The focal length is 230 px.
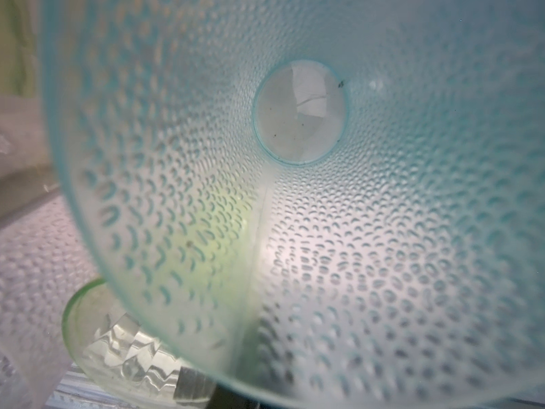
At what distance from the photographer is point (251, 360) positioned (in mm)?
52

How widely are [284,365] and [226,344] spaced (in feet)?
0.05

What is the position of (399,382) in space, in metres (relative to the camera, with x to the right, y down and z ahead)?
(0.025, 0.033, 0.049)

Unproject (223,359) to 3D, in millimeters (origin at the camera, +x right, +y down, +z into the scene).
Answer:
(-10, 30, 48)

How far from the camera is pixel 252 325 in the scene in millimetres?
59

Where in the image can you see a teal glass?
(328,248)

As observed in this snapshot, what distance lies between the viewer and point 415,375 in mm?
49

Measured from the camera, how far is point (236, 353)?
0.05m

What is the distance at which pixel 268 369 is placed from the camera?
5.1 centimetres

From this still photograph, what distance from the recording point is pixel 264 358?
5.3 cm

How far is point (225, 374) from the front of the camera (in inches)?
1.80

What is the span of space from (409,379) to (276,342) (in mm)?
28

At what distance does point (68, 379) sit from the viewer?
0.784 feet

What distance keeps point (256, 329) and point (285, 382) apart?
13mm
